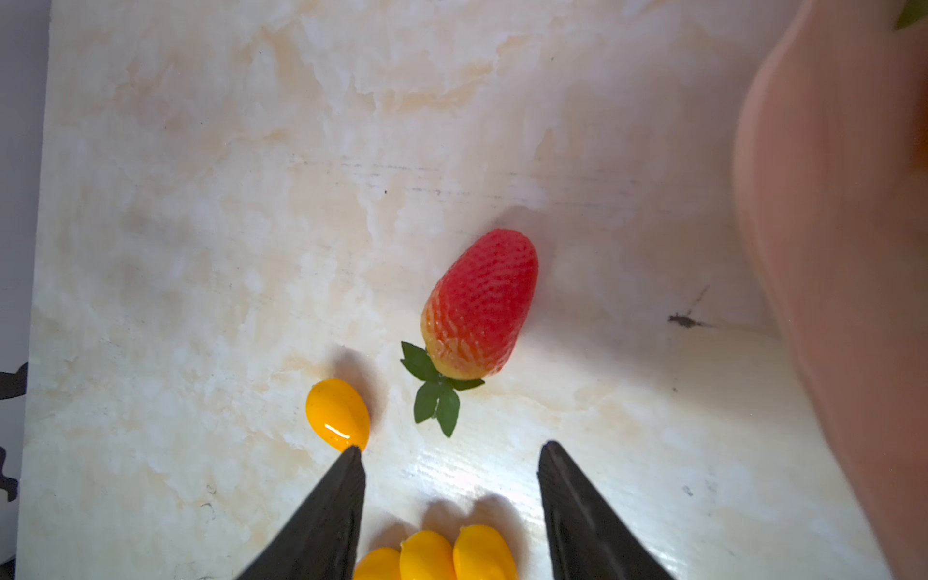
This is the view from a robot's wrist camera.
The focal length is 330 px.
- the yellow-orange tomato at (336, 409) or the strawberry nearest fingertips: The strawberry
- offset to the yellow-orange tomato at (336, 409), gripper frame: 58 mm to the left, 37 mm down and 54 mm forward
